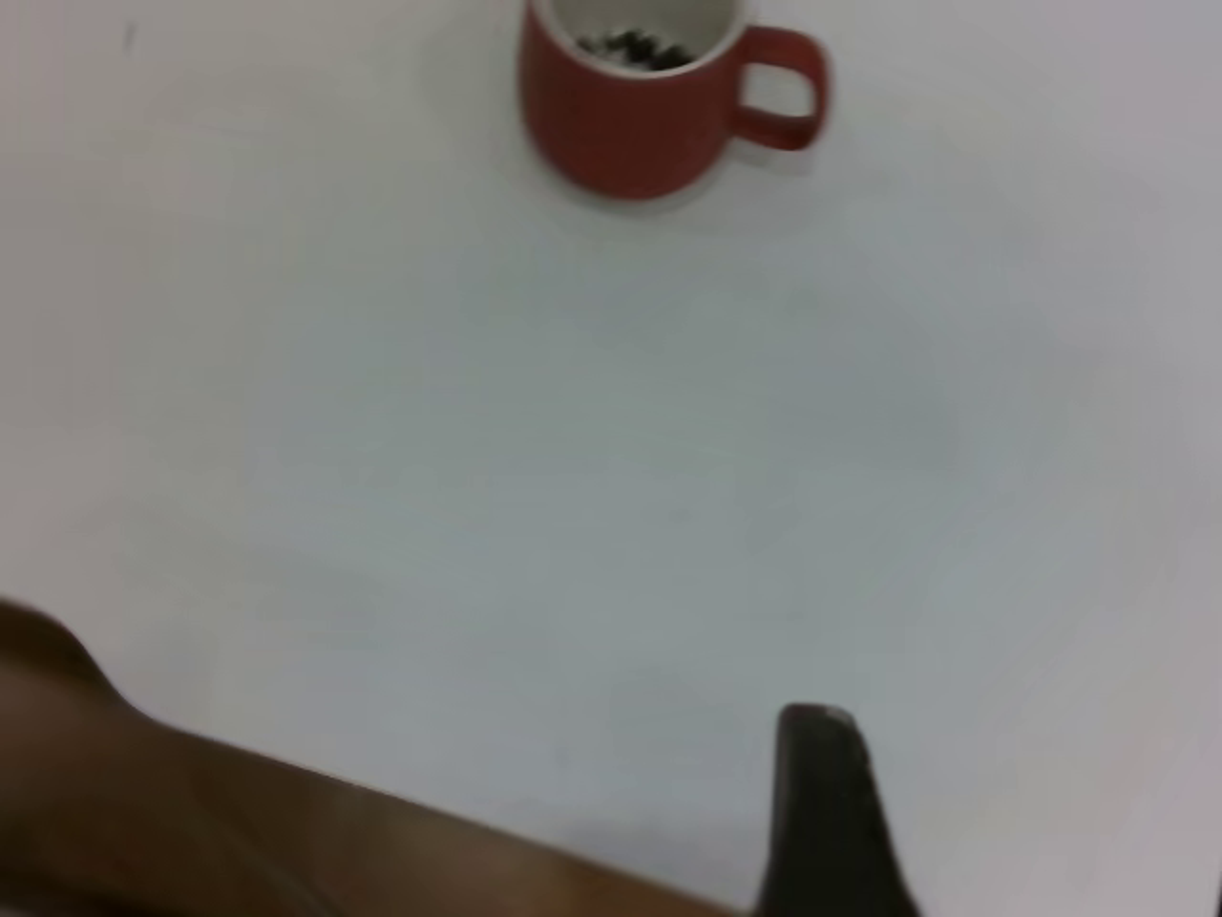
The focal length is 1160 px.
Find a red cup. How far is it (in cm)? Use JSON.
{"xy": [642, 96], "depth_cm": 43.0}
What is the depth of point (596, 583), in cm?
45.4
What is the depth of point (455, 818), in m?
0.425
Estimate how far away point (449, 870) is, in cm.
41.6
